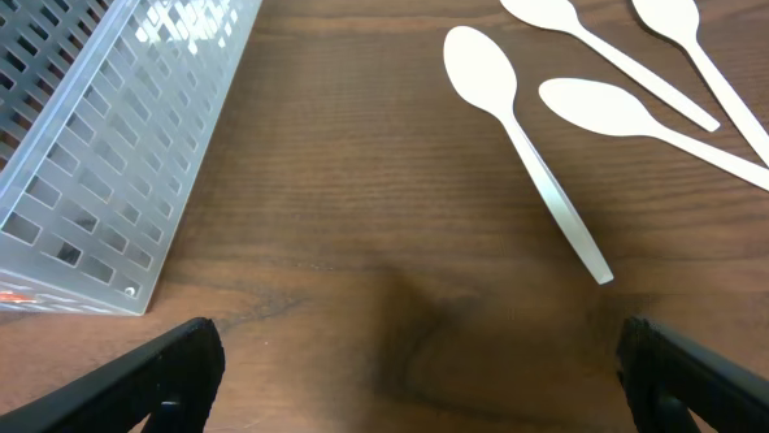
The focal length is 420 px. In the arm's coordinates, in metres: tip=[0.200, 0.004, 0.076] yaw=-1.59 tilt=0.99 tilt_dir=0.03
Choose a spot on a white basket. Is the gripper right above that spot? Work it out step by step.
White basket: at (125, 34)
Spot straight below the gripper: (426, 399)
Offset right in the picture: about -0.124 m
Offset up in the picture: about 0.130 m
Picture right, in the arm's axes = (cos(yaw), sin(yaw)) = (cos(-1.59), sin(-1.59)) = (-0.019, -1.000)
Picture up, in the arm's axes = (-sin(yaw), cos(yaw)) = (1.000, -0.019)
Move = offset right * picture right + offset up * picture up = -0.124 * (-0.019, -1.000) + 0.130 * (1.000, -0.019) = (0.132, 0.122) m
New position = tip + move = (0.200, 0.004) + (0.132, 0.122) = (0.332, 0.126) m
Length of the move = sqrt(0.132^2 + 0.122^2) = 0.180 m
Lined up (within 0.02 m)? 0.180 >= 0.02, so no
